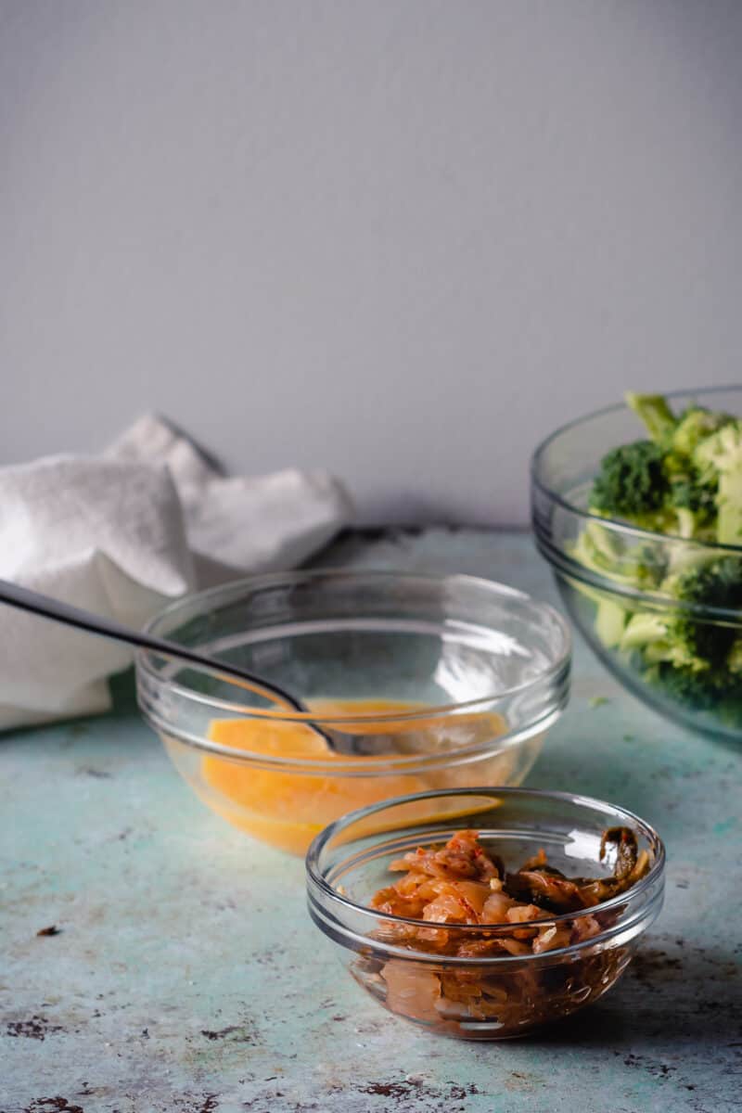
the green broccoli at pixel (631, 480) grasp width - 30 millimetres
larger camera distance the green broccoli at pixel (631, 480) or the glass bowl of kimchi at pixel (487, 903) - the green broccoli
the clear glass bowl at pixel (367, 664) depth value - 743 millimetres
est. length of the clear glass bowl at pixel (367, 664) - 150 millimetres
